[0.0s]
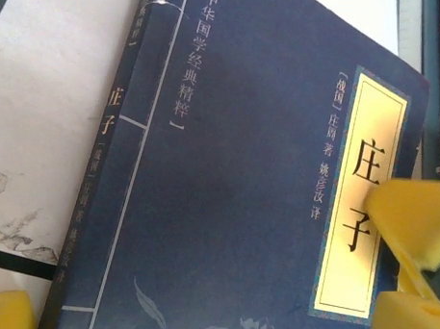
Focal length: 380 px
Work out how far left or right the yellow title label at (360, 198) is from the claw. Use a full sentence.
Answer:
The off-center distance of the yellow title label at (360, 198) from the gripper centerline is 2.4 inches right.
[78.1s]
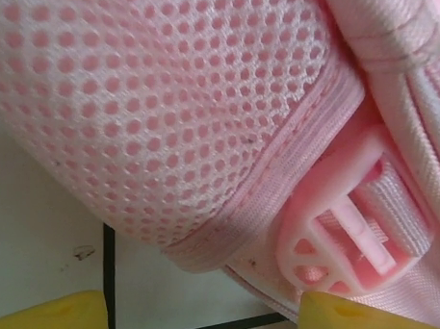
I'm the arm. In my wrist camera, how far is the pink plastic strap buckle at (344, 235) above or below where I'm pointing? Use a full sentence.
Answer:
According to the wrist camera, the pink plastic strap buckle at (344, 235) sits relative to the claw's center line at 0.8 inches up.
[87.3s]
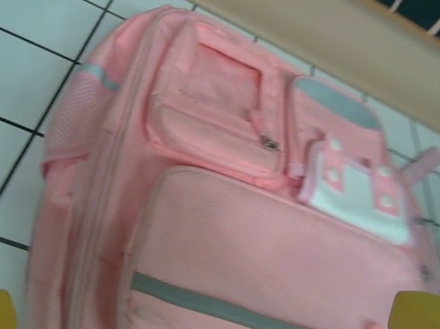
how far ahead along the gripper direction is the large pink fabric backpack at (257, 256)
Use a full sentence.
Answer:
The fingertips would draw level with the large pink fabric backpack at (257, 256) after a forward move of 5.1 inches.
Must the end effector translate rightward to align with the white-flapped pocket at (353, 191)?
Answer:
Yes
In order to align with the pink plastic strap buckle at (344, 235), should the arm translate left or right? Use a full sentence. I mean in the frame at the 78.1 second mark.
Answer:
Horizontally, the pink plastic strap buckle at (344, 235) is offset from the gripper to the right.
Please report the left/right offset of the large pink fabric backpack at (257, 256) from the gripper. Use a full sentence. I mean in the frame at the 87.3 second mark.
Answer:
Laterally, the large pink fabric backpack at (257, 256) lies away from the gripper tips by 1.5 inches right.
